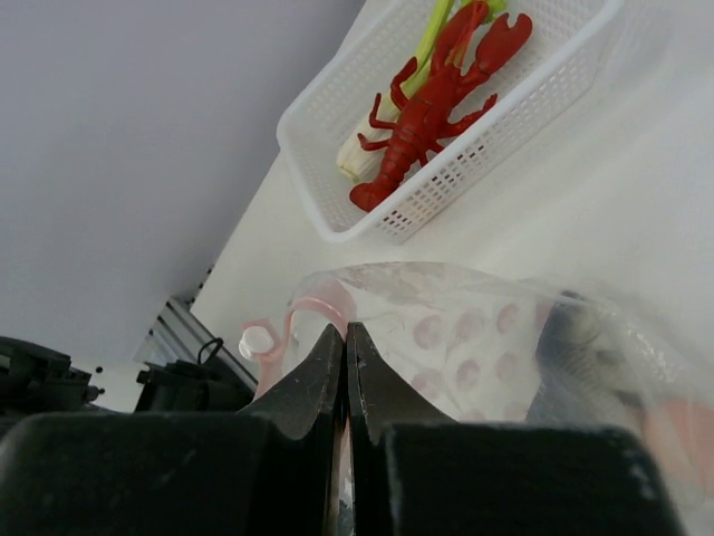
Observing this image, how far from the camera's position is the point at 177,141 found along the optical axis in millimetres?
721

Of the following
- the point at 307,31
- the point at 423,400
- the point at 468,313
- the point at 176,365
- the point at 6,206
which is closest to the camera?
the point at 423,400

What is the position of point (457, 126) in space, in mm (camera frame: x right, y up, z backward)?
(114, 164, -494)

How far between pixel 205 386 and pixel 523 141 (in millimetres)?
458

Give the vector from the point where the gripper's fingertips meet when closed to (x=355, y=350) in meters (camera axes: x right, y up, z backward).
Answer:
(0.003, 0.000, 0.034)

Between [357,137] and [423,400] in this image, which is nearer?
[423,400]

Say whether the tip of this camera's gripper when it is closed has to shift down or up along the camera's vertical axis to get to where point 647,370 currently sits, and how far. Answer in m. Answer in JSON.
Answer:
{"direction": "down", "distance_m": 0.056}

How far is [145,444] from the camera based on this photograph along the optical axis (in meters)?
0.03

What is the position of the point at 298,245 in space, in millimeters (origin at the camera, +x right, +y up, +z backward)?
(-86, 39, -642)

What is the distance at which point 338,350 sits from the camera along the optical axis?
0.378 ft

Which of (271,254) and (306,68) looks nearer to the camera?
(271,254)

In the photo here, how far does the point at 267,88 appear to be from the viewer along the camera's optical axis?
0.79m

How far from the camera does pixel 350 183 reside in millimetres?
571

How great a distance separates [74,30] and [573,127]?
2.119 feet

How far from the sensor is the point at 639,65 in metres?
0.43

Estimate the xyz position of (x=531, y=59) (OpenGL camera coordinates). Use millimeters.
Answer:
(200, 242, -495)

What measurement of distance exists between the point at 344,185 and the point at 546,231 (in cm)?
25.4

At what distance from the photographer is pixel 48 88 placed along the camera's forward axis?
58.7cm

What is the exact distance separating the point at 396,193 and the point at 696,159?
0.844 feet

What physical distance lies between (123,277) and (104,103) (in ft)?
0.92

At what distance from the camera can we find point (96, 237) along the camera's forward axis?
69.1 cm

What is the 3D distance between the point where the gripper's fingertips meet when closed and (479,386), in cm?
29.4

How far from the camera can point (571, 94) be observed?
17.21 inches

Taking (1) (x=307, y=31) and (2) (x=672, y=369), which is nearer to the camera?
(2) (x=672, y=369)

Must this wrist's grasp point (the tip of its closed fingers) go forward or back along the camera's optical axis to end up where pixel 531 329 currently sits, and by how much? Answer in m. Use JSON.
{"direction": "forward", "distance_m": 0.249}

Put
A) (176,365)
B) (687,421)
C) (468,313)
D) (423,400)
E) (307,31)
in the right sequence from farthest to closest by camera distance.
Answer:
(307,31)
(176,365)
(468,313)
(687,421)
(423,400)

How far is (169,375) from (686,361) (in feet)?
1.55
